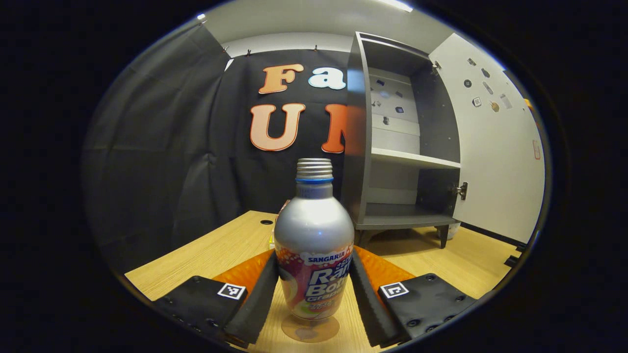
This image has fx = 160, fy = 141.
Which of these two is further from the camera: the silver bottle at <314, 245>, the wooden worktop at <216, 250>?
the wooden worktop
Give me the range from the camera to the point at <295, 122>. [mm] A rough figure will do.
~737 millimetres
I need to know if the point at <375, 131> is closer than 1000 millimetres to the camera. Answer yes or no.
yes
So how much further back is the point at <396, 182> than the point at <312, 168>, then? [mm] A rough figure will do.
~481 millimetres
Along the viewing direction, how far away is the point at <311, 249>? [mm] A rough figure will do.
~92 millimetres
What distance separates the point at <307, 107> from the camera? [mm] A rough figure will do.
~734 millimetres
Checking: how far is the point at <373, 138> from my camera right now? [mm] A rough figure will do.
~605 millimetres
What is the distance between the wooden worktop at <216, 250> and the silver bottle at <314, 245>, measured point to point? [mm] A rough figure will do.
~397 millimetres
